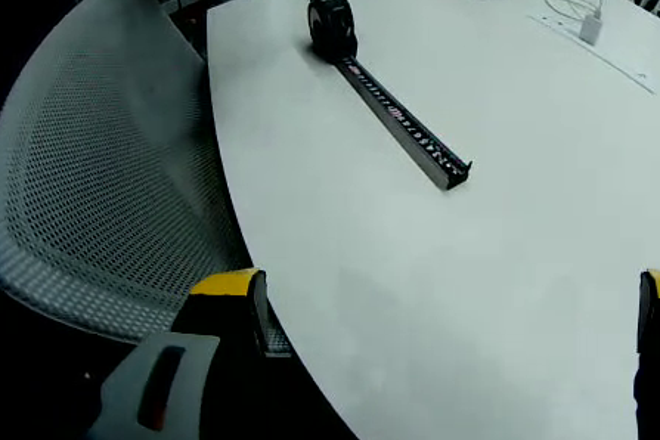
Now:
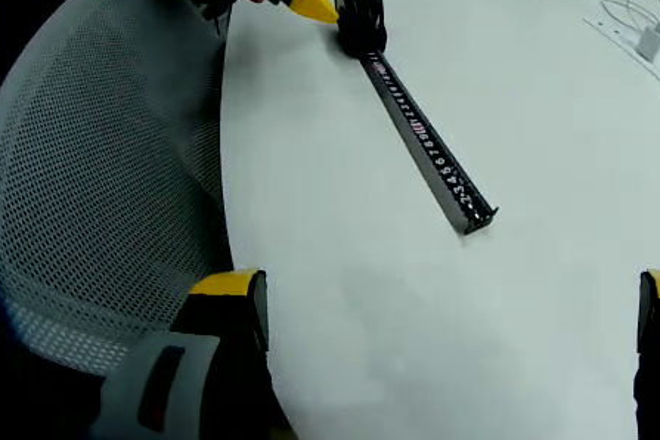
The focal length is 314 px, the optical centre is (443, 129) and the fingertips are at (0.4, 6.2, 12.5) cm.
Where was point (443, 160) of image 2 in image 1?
[420, 134]
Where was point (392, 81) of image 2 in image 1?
[366, 79]
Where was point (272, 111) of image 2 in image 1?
[259, 113]
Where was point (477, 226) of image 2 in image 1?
[456, 182]
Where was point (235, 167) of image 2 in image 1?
[233, 170]
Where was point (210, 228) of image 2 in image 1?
[214, 221]
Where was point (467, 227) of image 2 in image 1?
[448, 185]
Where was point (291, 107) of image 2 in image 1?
[276, 107]
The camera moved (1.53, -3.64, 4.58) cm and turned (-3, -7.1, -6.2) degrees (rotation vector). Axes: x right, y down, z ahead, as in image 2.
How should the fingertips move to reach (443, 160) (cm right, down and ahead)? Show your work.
Match in image 1: (420, 134)
Lens distortion: small
Corrected for the turn = (420, 134) rotated by (3, 7.1, 6.2) degrees = (459, 117)
Parallax in y = 117 - 160 = -43 px
Pixels from centre = 117 - 129 = -12 px
Depth = (focal length * move down - pixels from centre * move ahead) / parallax = (314 * (-3.64) - (-12) * 4.58) / (-43) = (-1142.96 - (-54.96)) / (-43) = -1088 / (-43) = 25.3 cm
Right of the camera = (x - centre x) * depth / focal length = (443 - 443) * 25.3 / 314 = 0.0 cm
Down from the camera = (y - centre y) * depth / focal length = (160 - 129) * 25.3 / 314 = 2.5 cm
From the fingertips = (right, down, depth) - fingertips = (0.0, 2.5, 25.3) - (0.4, 6.2, 12.5) = (-0.4, -3.7, 12.8) cm
Would the fingertips close on that exact spot? no
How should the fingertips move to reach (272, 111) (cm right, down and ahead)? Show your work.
Match in image 1: (259, 113)
Lens distortion: too large to triangulate
Estimated depth ~ 28.9 cm
Right of the camera ~ -17.7 cm
Down from the camera ~ -1.8 cm
From the fingertips = (right, down, depth) - fingertips = (-17.7, -1.8, 28.9) - (0.4, 6.2, 12.5) = (-18.1, -8.0, 16.4) cm
Would the fingertips close on that exact spot? no
